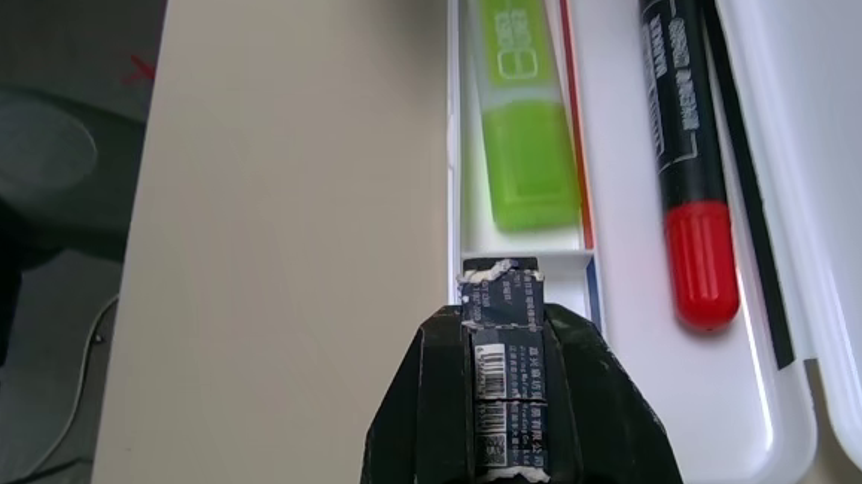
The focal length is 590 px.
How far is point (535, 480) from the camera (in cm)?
9.7
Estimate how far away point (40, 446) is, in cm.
91.1
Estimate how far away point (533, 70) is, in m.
0.179
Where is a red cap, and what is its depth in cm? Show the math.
Location: (697, 227)
Opposite edges: (694, 203), (710, 329)
Span in the image = sqrt((710 - 694)^2 + (329 - 203)^2) = 127 px
True span: about 3.4 cm
Distance = focal length * true span / span in the image = 590 * 3.4 / 127 = 15.8 cm
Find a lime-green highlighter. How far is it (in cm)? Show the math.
Location: (529, 151)
Opposite edges: (478, 85), (557, 76)
Span in the image = sqrt((557 - 478)^2 + (85 - 76)^2) = 80 px
True span: about 2.4 cm
Distance = focal length * true span / span in the image = 590 * 2.4 / 80 = 17.7 cm
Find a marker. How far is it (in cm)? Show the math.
Location: (675, 54)
Opposite edges: (655, 148), (717, 140)
Span in the image = sqrt((717 - 655)^2 + (148 - 140)^2) = 63 px
True span: about 1.7 cm
Distance = focal length * true span / span in the image = 590 * 1.7 / 63 = 15.9 cm
